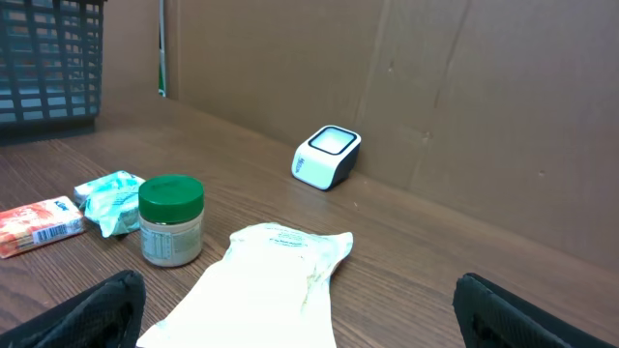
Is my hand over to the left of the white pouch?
Nope.
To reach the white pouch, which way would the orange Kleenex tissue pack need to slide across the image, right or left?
right
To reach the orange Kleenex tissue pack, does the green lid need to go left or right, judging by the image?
left
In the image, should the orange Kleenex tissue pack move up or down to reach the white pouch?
down
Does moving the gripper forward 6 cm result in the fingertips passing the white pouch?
Nope.
